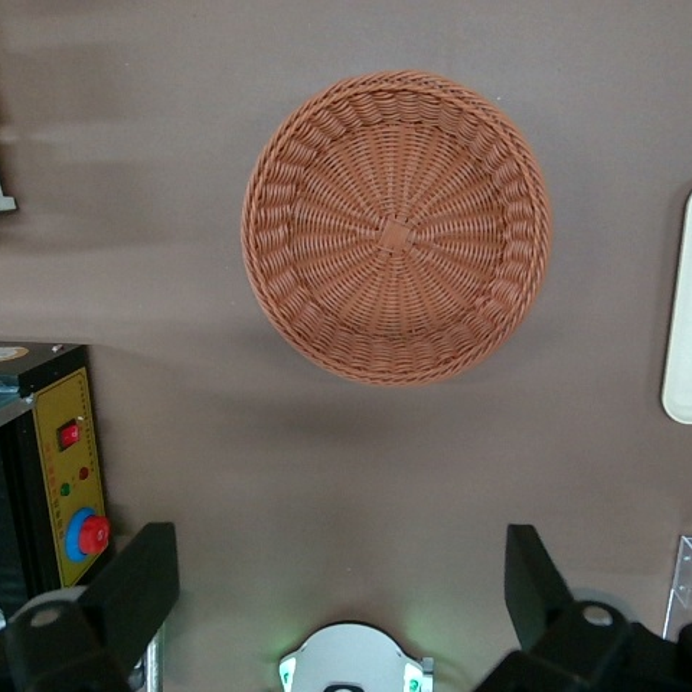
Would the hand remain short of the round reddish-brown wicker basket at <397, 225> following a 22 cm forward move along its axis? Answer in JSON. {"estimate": true}
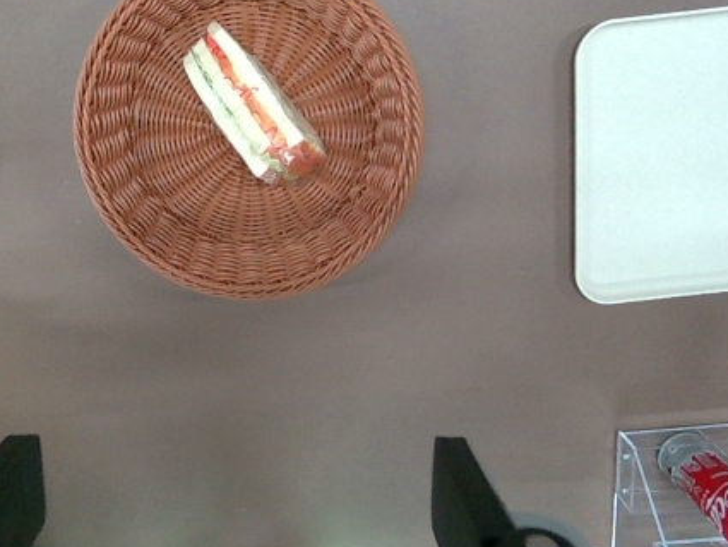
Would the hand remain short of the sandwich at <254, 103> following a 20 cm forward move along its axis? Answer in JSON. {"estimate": true}
